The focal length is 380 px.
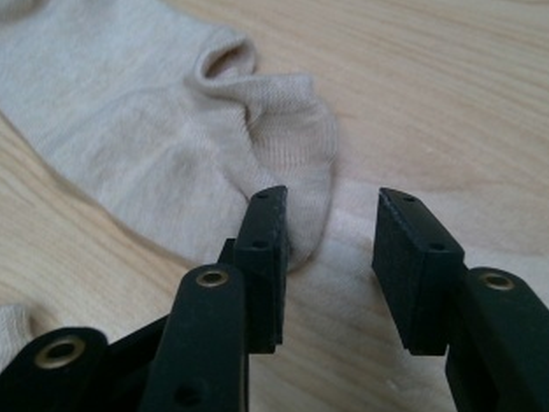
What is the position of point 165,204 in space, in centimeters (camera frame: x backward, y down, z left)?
(-10.6, 0.0, 2.9)

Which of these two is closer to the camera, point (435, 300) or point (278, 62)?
point (435, 300)

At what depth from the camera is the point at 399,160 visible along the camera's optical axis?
0.405 feet

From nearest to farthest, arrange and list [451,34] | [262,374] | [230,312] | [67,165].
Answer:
[230,312] < [262,374] < [67,165] < [451,34]

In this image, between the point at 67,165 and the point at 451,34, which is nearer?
the point at 67,165

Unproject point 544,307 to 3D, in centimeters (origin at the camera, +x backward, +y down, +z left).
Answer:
(-5.9, 1.7, -4.4)

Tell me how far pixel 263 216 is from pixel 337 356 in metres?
0.04

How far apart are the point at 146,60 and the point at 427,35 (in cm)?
11.0

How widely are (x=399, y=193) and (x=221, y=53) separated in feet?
0.29

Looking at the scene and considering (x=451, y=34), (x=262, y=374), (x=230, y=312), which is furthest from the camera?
(x=451, y=34)

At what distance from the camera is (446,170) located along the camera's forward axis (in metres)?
0.12

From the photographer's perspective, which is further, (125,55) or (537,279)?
(125,55)

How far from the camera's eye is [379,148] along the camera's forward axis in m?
0.13

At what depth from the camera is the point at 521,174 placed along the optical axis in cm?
11.6

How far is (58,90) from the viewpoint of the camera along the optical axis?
0.472 ft

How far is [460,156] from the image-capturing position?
121 mm

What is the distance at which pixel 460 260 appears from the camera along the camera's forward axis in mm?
67

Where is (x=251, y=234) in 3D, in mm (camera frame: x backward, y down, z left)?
(-76, 6, 4)

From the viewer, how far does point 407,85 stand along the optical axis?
137 millimetres

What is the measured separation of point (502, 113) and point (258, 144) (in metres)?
0.09

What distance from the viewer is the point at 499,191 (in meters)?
0.11

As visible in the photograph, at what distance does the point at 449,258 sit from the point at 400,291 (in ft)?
0.05

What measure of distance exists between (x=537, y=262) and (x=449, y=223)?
0.085 feet
